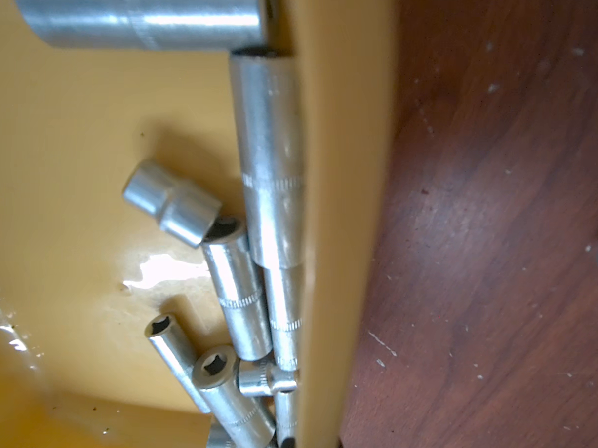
> I'm curious how wide the smaller socket near x=167, y=196 is. (in centimetres) Just the number.
1.5
